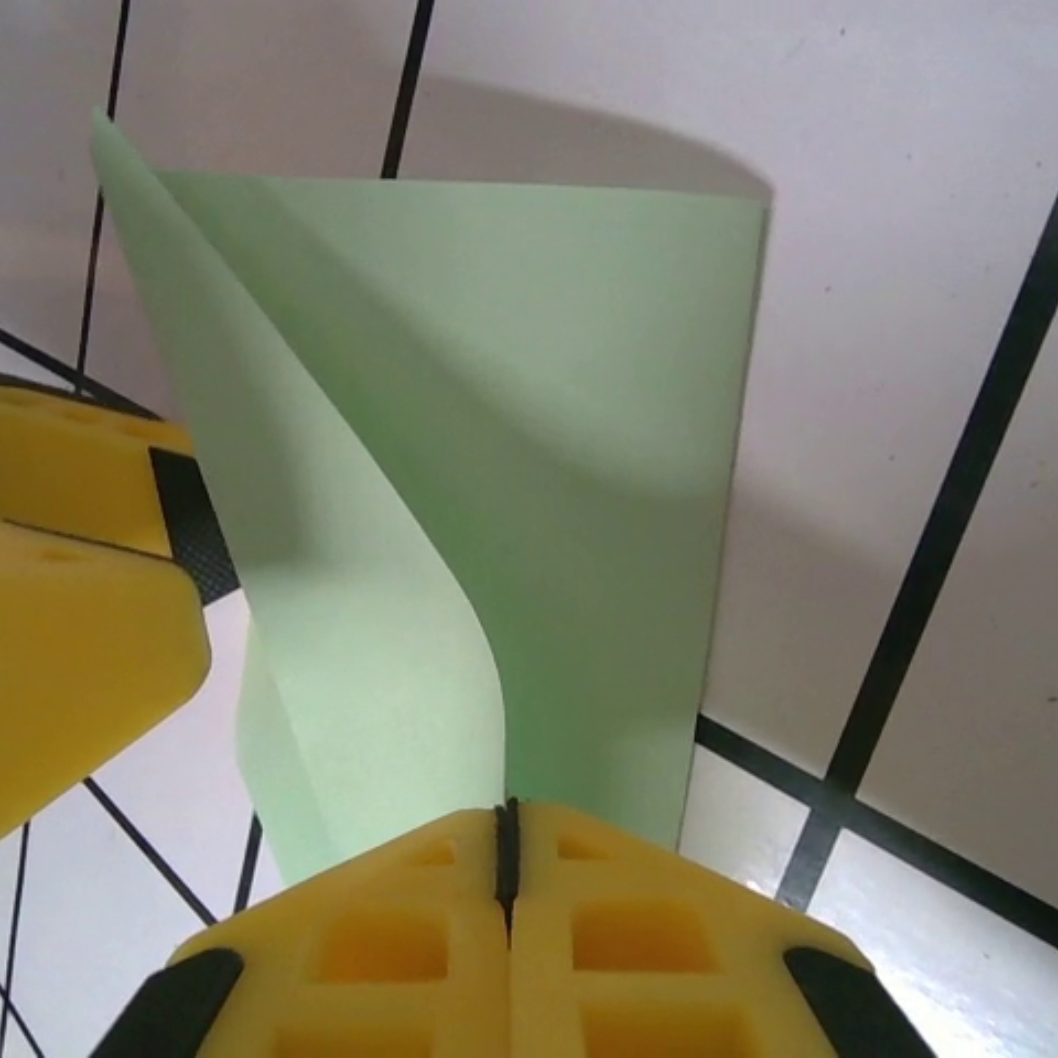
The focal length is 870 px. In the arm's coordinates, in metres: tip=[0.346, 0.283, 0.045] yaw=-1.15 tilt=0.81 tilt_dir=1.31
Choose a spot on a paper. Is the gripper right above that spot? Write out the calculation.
Paper: at (459, 395)
Spot straight below the gripper: (652, 794)
Gap right in the image: about -0.022 m
Gap up in the image: about 0.055 m
Image right, in the arm's axes = (cos(yaw), sin(yaw)) = (cos(-1.15), sin(-1.15)) = (0.408, -0.913)
Image up, in the arm's axes = (-sin(yaw), cos(yaw)) = (0.913, 0.408)
Move = gap right * image right + gap up * image up = -0.022 * (0.408, -0.913) + 0.055 * (0.913, 0.408) = (0.041, 0.043) m
New position = tip + move = (0.346, 0.283) + (0.041, 0.043) = (0.387, 0.326) m
Distance to move = sqrt(0.041^2 + 0.043^2) = 0.059 m
Lined up (within 0.02 m)? 0.059 >= 0.02, so no
